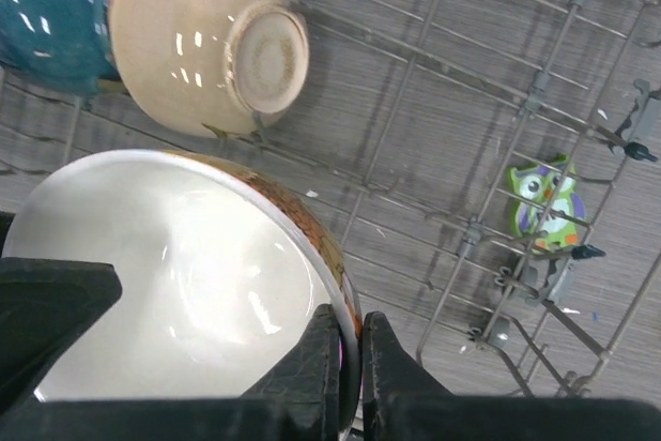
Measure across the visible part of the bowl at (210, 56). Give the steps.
Actual size: about 10.5 cm
Edge pixels: (118, 67), (307, 67)
Size in pixels = 307 - 118 = 189 px
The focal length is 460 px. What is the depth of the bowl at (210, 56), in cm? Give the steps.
Depth = focal length * actual size / size in pixels = 460 * 10.5 / 189 = 25.6 cm
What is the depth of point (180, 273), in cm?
17.6
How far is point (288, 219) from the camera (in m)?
0.114
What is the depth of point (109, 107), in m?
0.368
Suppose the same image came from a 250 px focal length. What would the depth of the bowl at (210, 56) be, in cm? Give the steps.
Depth = focal length * actual size / size in pixels = 250 * 10.5 / 189 = 13.9 cm
